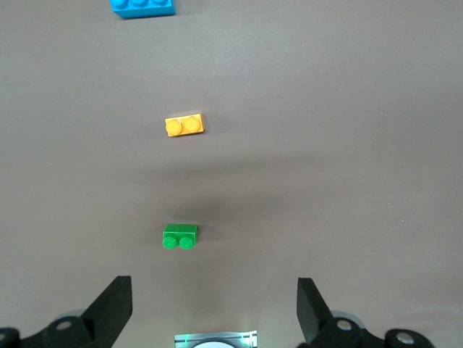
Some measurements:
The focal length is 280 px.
Question: Check whether the green brick lies right of the TCP.
Answer: no

Question: how far is the green brick in front of gripper along the direction its pointing
Report lengths in inches.
Answer: 14.4

